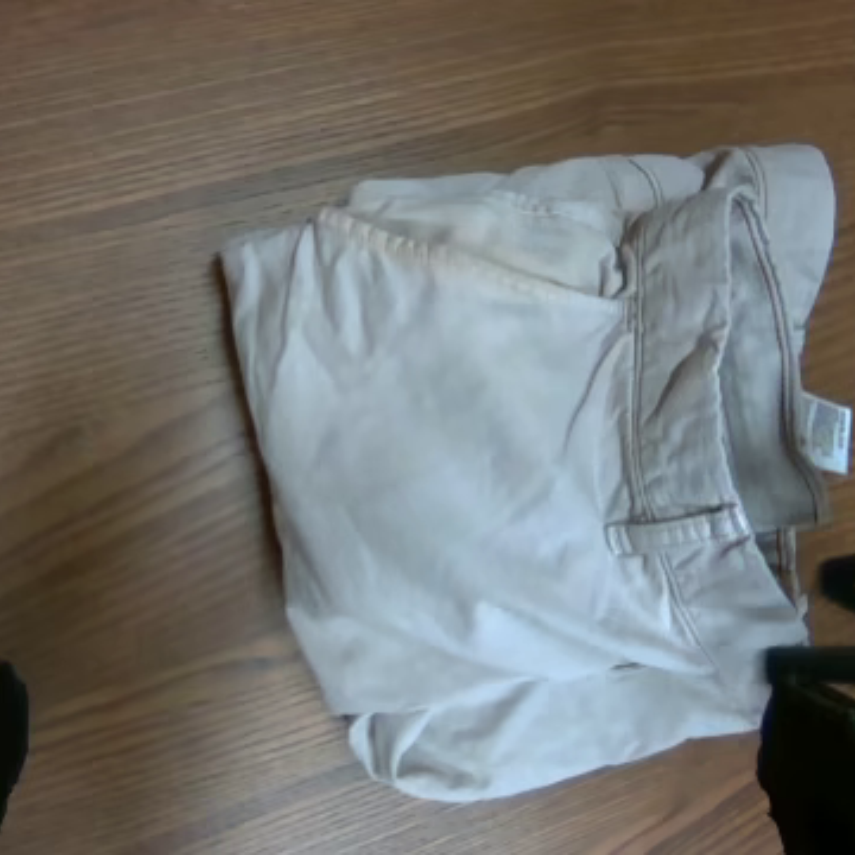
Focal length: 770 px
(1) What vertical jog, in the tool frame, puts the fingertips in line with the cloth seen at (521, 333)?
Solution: Down 3.9cm.
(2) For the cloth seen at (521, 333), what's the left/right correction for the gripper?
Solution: Right 5.3cm.
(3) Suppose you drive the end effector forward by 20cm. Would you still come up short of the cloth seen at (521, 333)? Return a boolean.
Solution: True
